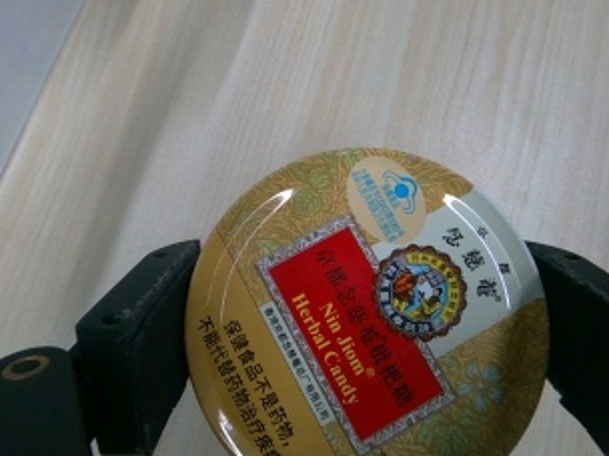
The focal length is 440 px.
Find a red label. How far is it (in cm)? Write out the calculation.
Location: (383, 383)
Edge pixels: (309, 249), (401, 415)
Span in pixels = sqrt((401 - 309)**2 + (415 - 249)**2) = 190 px
Real span ~ 3.3 cm
Distance from the camera = focal length * real span / span in pixels = 440 * 3.3 / 190 = 7.6 cm
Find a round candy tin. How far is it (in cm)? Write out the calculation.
Location: (365, 329)
Edge pixels: (187, 314), (545, 314)
Span in pixels = 545 - 187 = 358 px
Real span ~ 6.5 cm
Distance from the camera = focal length * real span / span in pixels = 440 * 6.5 / 358 = 8.0 cm
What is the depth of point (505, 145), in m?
0.163
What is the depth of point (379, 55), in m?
0.168
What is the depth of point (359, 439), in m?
0.075
